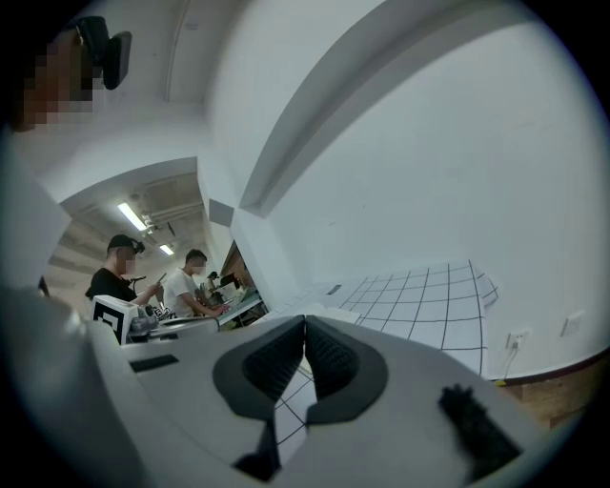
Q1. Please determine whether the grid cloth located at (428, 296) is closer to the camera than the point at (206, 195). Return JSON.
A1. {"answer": true}

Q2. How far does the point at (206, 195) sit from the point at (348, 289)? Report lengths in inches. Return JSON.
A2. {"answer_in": 45.6}

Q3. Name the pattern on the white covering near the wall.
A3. A grid of dark lines

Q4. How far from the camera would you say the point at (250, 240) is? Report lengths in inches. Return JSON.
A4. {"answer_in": 38.0}

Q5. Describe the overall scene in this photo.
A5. A fisheye view from a gripper with dark jaws looks out over a white room with plain walls. A white surface with dark lines lies ahead, and a power outlet is on the wall to the right. On the left, people are working at tables under bright ceiling lights.

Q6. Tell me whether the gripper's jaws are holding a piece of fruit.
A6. No, there is no fruit between the jaws.

